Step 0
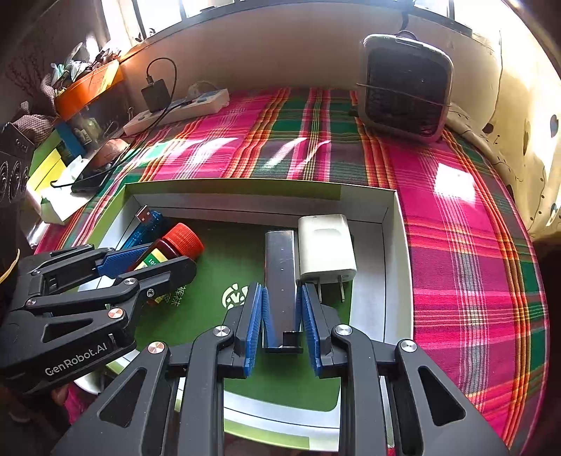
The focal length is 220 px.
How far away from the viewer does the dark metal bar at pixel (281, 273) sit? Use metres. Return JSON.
{"value_m": 0.125}

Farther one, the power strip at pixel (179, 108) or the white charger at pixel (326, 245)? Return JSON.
{"value": "power strip"}

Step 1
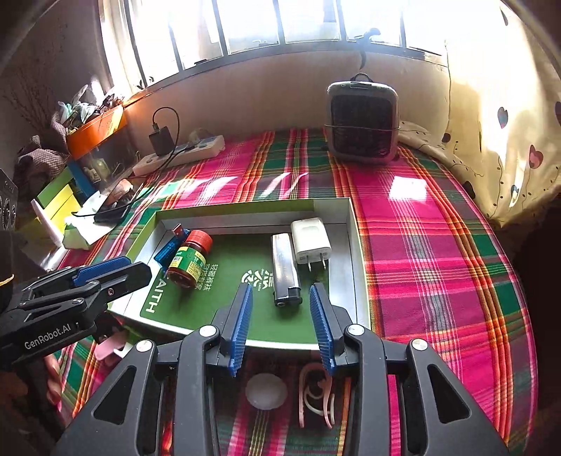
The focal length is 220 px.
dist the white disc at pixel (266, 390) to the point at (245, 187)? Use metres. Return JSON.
{"value_m": 0.268}

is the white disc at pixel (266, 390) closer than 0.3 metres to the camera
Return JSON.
{"value": true}

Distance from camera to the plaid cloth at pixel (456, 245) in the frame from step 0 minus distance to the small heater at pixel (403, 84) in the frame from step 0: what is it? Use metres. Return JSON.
{"value_m": -0.032}

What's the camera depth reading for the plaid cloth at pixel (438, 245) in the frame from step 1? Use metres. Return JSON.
{"value_m": 0.190}

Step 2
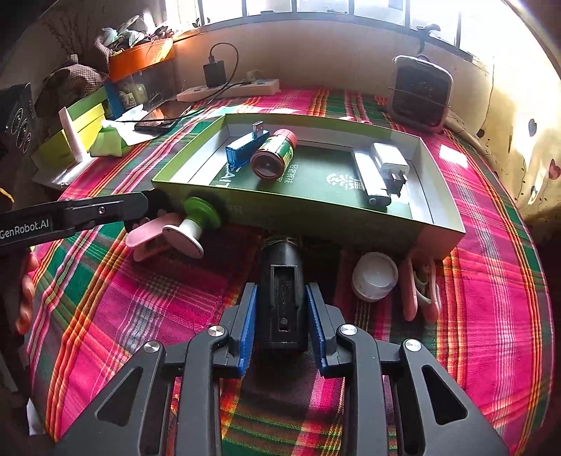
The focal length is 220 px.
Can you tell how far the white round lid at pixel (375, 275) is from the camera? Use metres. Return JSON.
{"value_m": 0.115}

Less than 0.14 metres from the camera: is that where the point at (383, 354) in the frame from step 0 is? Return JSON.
{"value": true}

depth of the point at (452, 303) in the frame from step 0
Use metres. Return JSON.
{"value_m": 0.109}

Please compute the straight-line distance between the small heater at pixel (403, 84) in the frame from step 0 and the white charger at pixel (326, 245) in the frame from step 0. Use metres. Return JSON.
{"value_m": 0.211}

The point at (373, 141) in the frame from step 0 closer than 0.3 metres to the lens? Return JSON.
{"value": true}

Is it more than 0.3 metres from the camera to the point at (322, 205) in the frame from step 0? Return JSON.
{"value": false}

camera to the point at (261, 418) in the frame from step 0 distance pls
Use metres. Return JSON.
{"value_m": 0.088}

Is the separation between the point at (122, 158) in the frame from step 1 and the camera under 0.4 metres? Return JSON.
{"value": false}

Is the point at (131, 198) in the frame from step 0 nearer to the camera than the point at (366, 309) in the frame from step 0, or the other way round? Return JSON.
{"value": "point at (366, 309) in the frame from step 0"}

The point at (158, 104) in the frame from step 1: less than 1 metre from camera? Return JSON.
{"value": true}

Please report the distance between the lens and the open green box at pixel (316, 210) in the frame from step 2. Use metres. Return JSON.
{"value_m": 0.131}

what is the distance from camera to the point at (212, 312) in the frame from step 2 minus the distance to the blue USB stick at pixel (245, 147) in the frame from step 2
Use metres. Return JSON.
{"value_m": -0.080}

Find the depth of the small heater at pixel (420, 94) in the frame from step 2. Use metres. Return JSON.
{"value_m": 0.246}

